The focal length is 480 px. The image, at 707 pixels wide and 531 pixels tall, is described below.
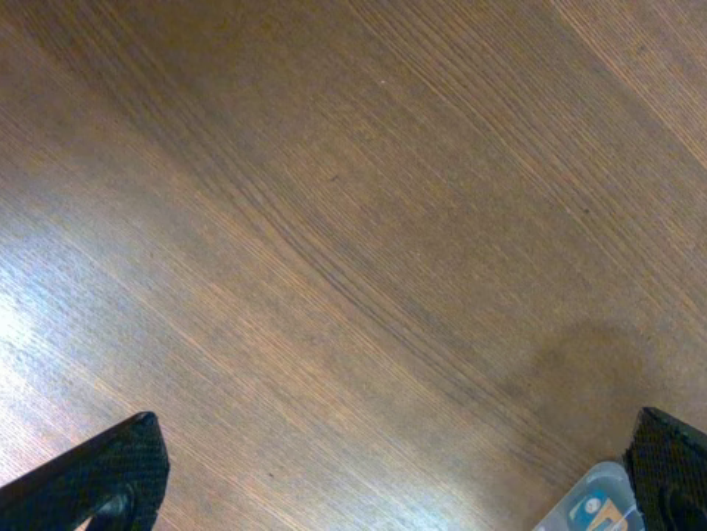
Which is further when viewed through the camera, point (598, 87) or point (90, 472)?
point (598, 87)

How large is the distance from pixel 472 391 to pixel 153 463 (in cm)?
32.6

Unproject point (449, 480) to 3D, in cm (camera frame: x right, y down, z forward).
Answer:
(8.1, 18.0, 39.4)

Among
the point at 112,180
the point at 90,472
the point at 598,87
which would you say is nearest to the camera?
the point at 90,472

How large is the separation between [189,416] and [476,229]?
27.4 cm

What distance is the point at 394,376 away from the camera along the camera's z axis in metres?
0.386

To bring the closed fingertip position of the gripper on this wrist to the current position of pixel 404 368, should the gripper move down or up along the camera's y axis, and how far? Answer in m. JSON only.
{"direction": "down", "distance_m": 0.049}

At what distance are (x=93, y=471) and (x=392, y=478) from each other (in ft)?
1.174

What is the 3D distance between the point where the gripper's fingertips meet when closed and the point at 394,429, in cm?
31.4

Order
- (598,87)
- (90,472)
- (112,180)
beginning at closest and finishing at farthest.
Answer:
1. (90,472)
2. (598,87)
3. (112,180)

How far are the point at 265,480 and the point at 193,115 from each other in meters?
0.294

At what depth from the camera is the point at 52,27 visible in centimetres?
37.0

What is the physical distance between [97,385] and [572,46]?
456 mm

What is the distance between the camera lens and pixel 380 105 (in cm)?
36.3

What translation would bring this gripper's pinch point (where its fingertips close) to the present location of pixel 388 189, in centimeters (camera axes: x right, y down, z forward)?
(1.9, -9.3, 27.5)

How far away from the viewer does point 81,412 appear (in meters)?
0.402

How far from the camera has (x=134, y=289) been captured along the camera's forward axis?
38.8cm

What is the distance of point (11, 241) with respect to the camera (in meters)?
0.389

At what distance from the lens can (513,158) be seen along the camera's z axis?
14.25 inches

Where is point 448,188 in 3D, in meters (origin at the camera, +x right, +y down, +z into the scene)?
(0.074, -0.060, 0.367)

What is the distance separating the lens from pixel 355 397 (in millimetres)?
390

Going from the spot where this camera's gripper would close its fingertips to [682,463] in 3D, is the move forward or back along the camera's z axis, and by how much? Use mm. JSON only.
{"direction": "back", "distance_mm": 22}

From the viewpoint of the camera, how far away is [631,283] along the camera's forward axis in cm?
36.7

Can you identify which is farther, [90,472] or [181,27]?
[181,27]

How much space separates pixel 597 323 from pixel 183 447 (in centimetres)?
35.2

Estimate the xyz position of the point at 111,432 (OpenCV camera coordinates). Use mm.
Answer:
(-41, 29, 86)
